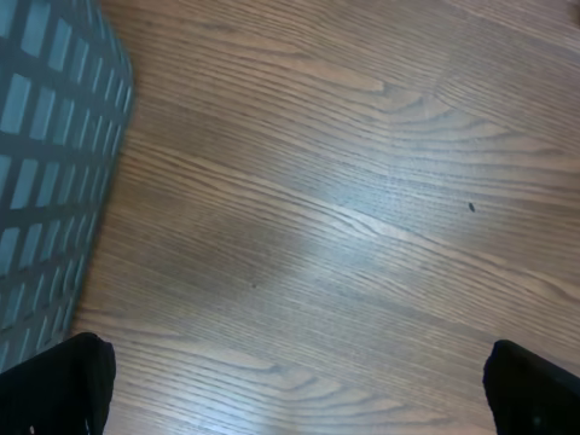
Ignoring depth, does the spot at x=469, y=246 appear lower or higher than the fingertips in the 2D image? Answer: higher
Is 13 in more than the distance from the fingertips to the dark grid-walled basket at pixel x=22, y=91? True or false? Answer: true
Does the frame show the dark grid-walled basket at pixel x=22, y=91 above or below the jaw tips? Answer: above
